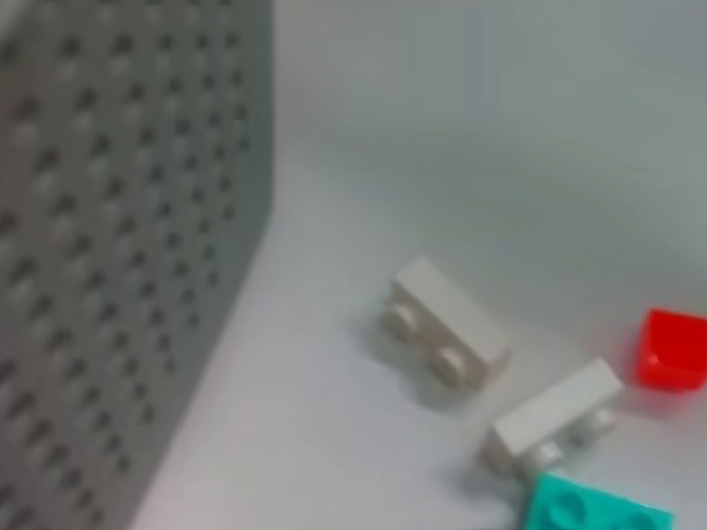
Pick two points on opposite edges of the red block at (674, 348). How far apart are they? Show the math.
Physical size: about 1.9 cm
Edge pixels: (672, 391), (677, 313)
Apparent size = sqrt((677 - 672)^2 + (391 - 313)^2) = 78 px
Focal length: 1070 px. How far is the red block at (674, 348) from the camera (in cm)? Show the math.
Distance from the camera = focal length * physical size / apparent size = 1070 * 1.9 / 78 = 26.1 cm
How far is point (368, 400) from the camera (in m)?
0.252
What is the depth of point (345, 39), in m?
0.309
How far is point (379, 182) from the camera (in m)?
0.285
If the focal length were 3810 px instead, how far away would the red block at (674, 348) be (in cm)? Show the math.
Distance from the camera = focal length * physical size / apparent size = 3810 * 1.9 / 78 = 92.8 cm
